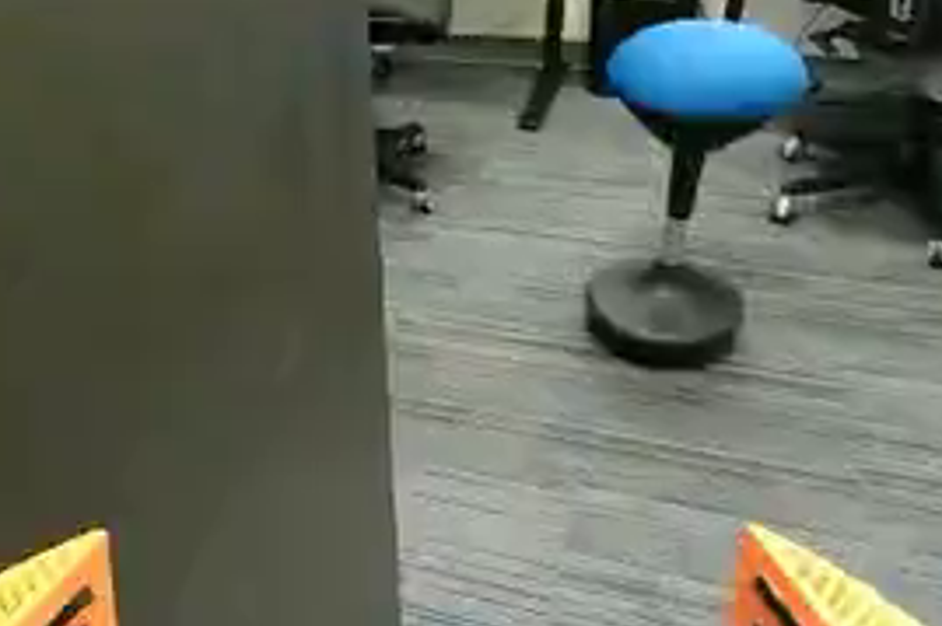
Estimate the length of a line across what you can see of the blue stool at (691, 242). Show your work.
Actual size ≈ 61.2 cm
Edges: (680, 364), (712, 23)
Size in pixels = √((712 - 680)² + (364 - 23)²) = 342 px
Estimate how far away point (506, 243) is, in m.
2.067
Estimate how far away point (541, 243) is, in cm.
206.1
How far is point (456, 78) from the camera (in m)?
2.947
